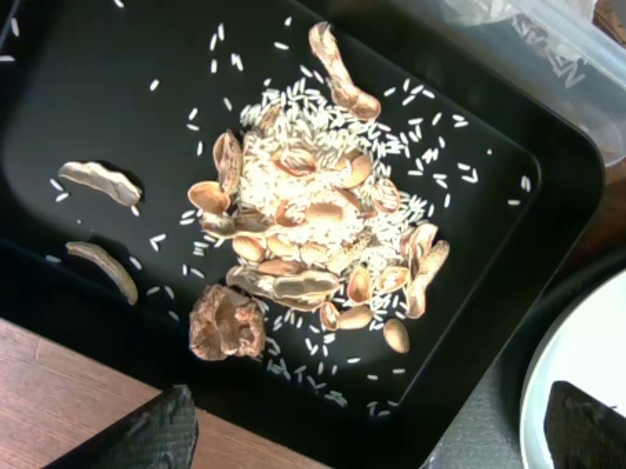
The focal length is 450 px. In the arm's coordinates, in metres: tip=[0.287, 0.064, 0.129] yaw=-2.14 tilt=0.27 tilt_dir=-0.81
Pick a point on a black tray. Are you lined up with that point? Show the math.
Black tray: at (65, 108)
Where the gripper would land: (354, 266)
Offset right in the image ~ -0.132 m
Offset up in the image ~ 0.075 m
Image right, in the arm's axes = (cos(yaw), sin(yaw)) = (cos(-2.14), sin(-2.14)) = (-0.539, -0.842)
Image up, in the arm's axes = (-sin(yaw), cos(yaw)) = (0.842, -0.539)
Move = offset right * image right + offset up * image up = -0.132 * (-0.539, -0.842) + 0.075 * (0.842, -0.539) = (0.134, 0.071) m
Target = tip + move = (0.287, 0.064) + (0.134, 0.071) = (0.421, 0.135) m
Length of the move = sqrt(0.134**2 + 0.071**2) = 0.152 m
Lined up (within 0.02 m)? 0.152 >= 0.02, so no
